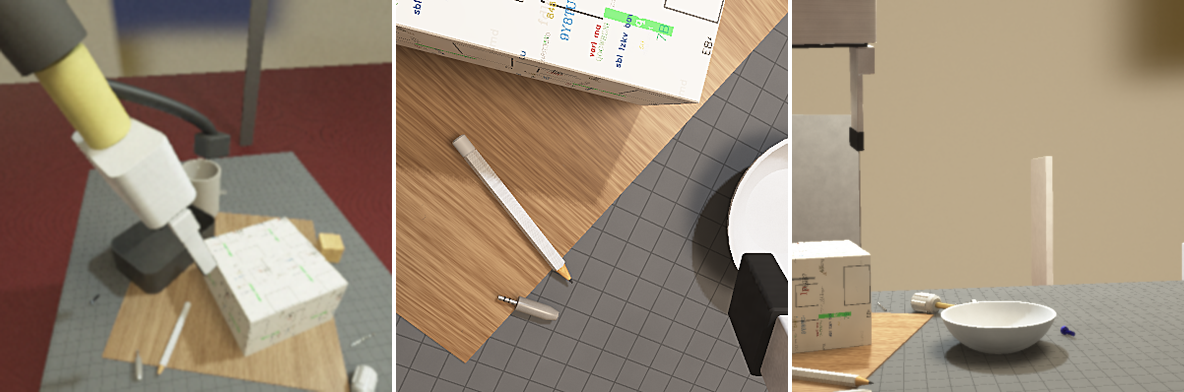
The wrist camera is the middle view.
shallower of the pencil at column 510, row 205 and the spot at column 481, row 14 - the spot at column 481, row 14
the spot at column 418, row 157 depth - 0.295 metres
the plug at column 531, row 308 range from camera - 0.316 metres
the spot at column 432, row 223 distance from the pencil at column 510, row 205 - 0.054 metres
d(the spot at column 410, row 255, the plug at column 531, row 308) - 0.088 metres
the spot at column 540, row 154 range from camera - 0.308 metres
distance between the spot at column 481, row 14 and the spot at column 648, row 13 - 0.074 metres
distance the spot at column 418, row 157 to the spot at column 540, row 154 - 0.078 metres
